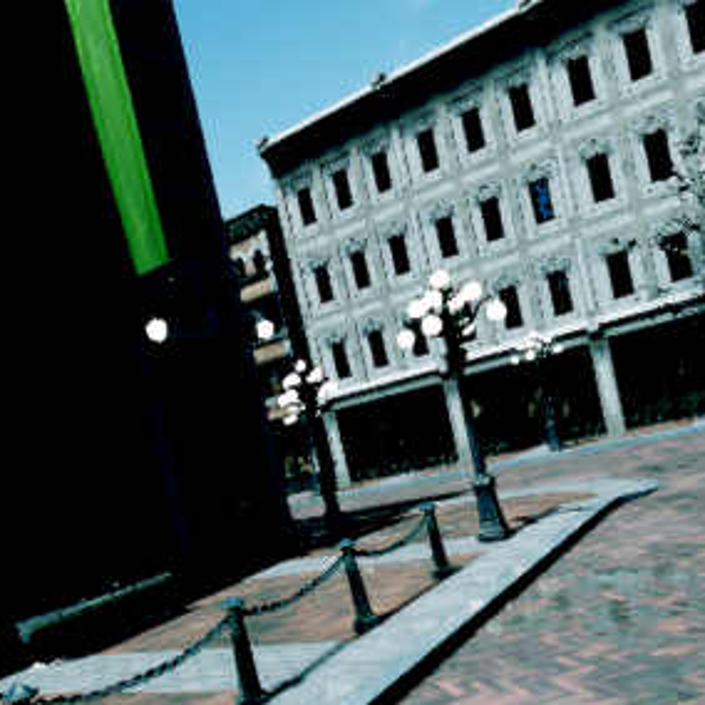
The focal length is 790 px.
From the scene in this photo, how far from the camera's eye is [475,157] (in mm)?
29549

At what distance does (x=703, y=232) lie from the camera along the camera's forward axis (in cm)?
2493

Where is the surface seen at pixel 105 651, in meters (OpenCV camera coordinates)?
(-2.94, 3.55, 8.70)

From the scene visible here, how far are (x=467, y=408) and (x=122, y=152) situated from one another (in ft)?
20.8

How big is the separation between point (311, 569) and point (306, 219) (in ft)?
73.4

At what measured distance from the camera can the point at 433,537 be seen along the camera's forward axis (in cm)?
920

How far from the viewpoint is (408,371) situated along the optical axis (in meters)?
30.2

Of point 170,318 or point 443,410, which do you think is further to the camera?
point 443,410

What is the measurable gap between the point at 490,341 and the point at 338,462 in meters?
7.42

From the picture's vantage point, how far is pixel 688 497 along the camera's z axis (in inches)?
479

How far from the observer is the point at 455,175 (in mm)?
29646

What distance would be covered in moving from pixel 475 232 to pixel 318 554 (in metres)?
18.3

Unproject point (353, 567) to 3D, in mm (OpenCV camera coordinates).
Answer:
(1, 2067, 7457)

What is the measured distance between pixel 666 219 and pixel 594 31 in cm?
605

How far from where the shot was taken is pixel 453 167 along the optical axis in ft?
97.4

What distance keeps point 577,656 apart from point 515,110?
2526cm

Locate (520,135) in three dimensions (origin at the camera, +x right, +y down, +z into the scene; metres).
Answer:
(5.05, -6.58, 28.83)

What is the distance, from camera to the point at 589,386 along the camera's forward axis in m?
27.7

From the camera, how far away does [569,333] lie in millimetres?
27757
